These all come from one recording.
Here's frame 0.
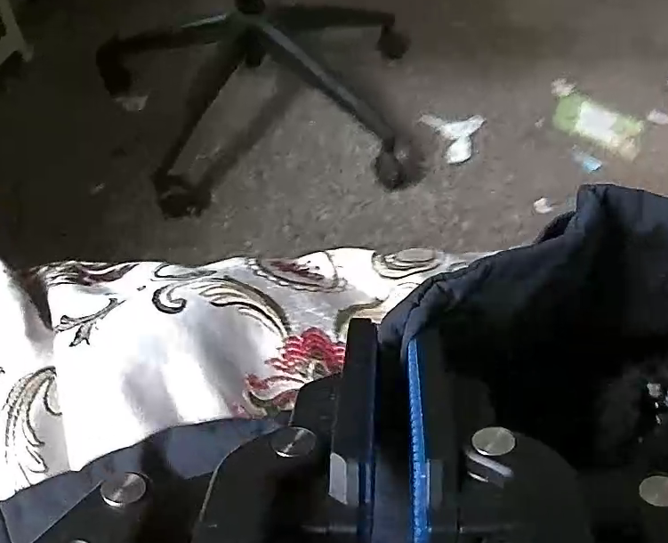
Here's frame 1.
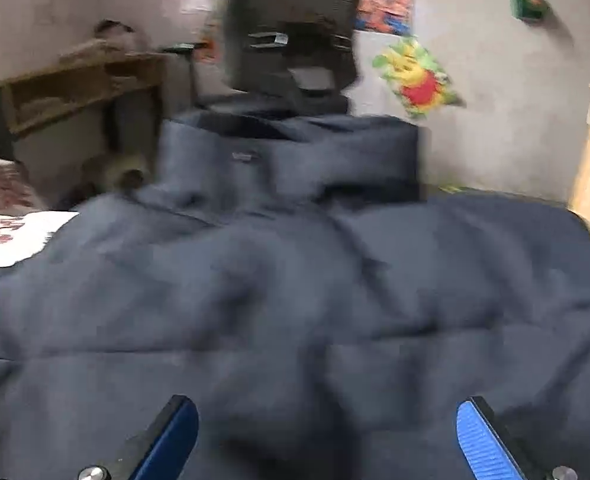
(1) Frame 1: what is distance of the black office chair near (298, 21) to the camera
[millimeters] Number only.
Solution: 850
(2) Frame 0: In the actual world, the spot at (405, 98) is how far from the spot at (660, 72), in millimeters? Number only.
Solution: 756
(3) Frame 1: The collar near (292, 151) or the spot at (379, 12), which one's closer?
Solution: collar near (292, 151)
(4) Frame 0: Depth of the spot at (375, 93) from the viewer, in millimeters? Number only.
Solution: 1063
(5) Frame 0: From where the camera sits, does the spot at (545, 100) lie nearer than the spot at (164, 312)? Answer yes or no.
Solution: no
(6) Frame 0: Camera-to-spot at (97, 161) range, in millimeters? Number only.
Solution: 924
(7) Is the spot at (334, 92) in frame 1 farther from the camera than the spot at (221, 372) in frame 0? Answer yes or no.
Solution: yes
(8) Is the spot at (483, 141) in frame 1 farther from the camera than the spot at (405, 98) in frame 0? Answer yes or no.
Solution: yes
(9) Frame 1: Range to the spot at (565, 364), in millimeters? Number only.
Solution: 121
